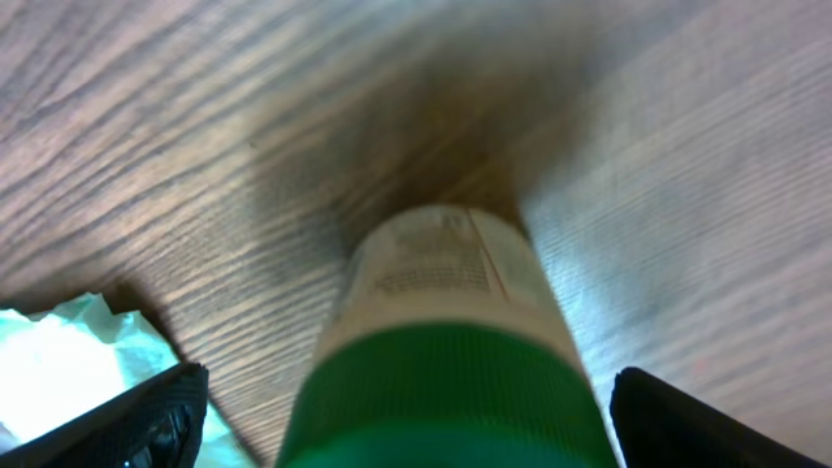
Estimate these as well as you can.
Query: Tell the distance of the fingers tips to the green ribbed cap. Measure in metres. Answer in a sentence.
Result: I'd put it at 0.034m.
